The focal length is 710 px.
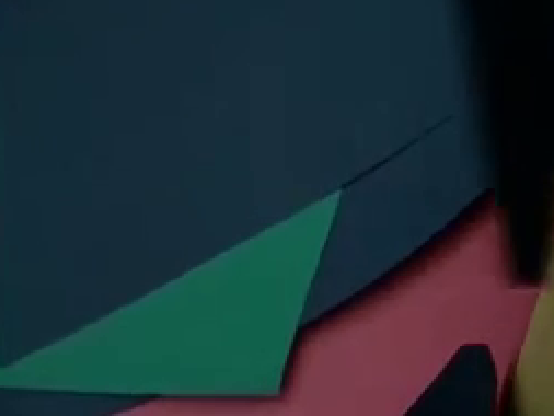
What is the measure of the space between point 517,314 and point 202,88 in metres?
0.182

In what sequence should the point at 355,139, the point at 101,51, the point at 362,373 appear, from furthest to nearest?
the point at 101,51 → the point at 355,139 → the point at 362,373

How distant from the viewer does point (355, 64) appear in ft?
0.969

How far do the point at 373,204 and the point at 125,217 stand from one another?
103mm

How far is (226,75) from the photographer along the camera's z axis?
32.5cm

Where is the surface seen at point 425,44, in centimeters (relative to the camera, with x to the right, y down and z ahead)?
(6.0, -6.6, 28.5)

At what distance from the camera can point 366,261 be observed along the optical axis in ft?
0.766

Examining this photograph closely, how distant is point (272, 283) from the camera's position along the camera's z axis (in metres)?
0.245

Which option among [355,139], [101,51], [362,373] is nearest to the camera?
[362,373]

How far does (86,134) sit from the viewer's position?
1.113 feet

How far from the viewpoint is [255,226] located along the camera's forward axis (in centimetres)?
26.4

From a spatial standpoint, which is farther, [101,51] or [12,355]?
[101,51]

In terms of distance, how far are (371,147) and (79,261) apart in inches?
4.72

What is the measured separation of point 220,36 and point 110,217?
0.103 m

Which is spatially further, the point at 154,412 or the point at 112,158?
the point at 112,158

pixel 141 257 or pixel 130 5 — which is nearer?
pixel 141 257

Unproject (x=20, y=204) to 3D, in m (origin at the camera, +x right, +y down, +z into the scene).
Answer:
(-0.105, 0.000, 0.328)

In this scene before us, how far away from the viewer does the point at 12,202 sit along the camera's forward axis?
331 millimetres

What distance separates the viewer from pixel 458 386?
8.3 centimetres

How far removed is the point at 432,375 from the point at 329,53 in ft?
0.516

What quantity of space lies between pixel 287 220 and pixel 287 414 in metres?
0.074

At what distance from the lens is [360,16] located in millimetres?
313

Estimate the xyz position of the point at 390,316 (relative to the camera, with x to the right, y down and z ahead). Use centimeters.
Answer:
(3.5, 3.4, 21.8)
